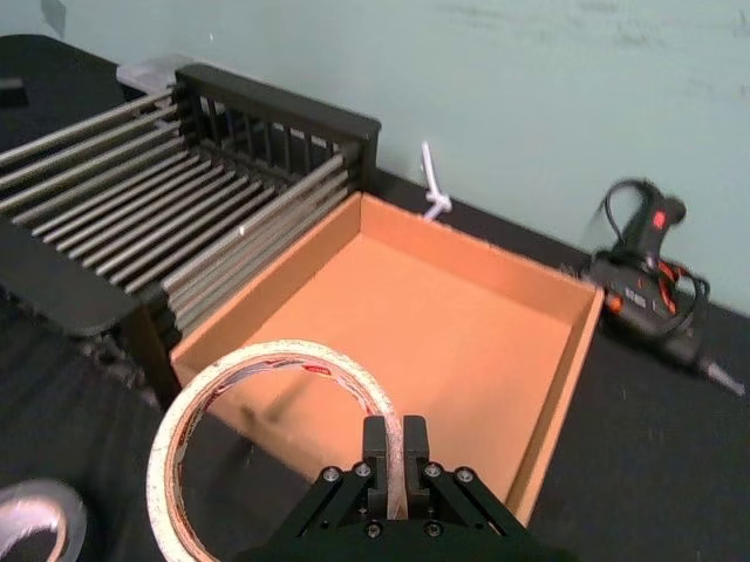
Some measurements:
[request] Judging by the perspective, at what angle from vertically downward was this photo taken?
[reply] 47°
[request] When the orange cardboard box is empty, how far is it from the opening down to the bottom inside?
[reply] 0.038 m
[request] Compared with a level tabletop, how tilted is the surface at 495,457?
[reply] 2°
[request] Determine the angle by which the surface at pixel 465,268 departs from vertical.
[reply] 3°
